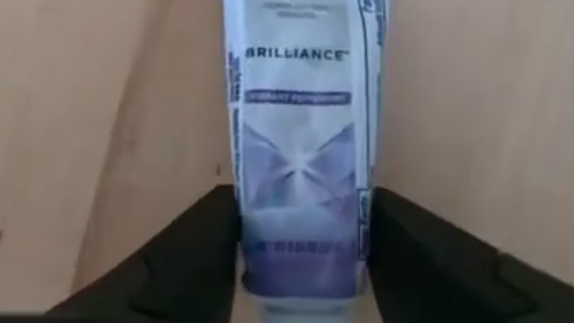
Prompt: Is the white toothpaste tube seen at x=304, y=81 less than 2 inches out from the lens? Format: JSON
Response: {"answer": false}

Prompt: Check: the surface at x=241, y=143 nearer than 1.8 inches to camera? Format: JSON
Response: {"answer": false}

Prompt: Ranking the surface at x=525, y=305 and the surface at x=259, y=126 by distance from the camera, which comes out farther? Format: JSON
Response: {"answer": "surface at x=259, y=126"}

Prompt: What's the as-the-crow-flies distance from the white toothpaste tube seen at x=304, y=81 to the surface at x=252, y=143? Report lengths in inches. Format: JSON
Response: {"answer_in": 0.5}

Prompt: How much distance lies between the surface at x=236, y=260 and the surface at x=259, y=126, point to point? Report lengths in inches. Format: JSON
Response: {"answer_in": 1.1}

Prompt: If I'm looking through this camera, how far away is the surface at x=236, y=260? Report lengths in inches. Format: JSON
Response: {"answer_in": 4.0}

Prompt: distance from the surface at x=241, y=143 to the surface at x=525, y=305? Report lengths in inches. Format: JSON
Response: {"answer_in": 2.0}

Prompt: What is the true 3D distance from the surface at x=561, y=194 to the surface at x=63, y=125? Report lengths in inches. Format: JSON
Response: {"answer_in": 4.1}

